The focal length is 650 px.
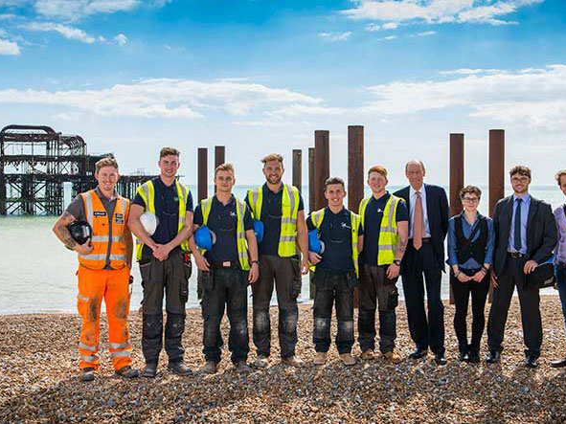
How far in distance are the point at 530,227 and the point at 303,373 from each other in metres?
2.60

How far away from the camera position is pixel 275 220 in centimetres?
636

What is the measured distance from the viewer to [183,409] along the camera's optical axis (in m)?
5.36

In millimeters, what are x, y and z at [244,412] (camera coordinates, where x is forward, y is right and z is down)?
(5286, -310, 1630)

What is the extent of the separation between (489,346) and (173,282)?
3.29m

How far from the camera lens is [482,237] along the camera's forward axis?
6481mm

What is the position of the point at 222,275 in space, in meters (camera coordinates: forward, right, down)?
(6.29, -0.58, 0.61)

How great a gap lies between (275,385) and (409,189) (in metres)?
2.42

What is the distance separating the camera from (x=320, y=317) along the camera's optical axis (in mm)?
6667

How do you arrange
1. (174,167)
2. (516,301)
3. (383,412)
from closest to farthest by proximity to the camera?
(383,412) → (174,167) → (516,301)

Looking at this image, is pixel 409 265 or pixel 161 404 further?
pixel 409 265

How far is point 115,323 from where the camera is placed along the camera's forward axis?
6346 millimetres

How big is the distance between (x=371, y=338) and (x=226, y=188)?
2195 millimetres

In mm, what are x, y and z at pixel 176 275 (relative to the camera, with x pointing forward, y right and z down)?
(6215, -1012, 602)

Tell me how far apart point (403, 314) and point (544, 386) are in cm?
415

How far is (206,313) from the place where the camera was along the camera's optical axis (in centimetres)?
637

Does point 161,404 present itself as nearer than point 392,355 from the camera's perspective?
Yes

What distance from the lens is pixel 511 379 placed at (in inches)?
239

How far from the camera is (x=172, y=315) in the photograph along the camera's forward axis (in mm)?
6332

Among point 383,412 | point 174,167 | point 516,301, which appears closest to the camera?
point 383,412

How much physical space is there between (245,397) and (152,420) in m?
0.83

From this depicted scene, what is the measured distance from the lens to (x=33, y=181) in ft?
170

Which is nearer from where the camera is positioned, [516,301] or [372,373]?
[372,373]
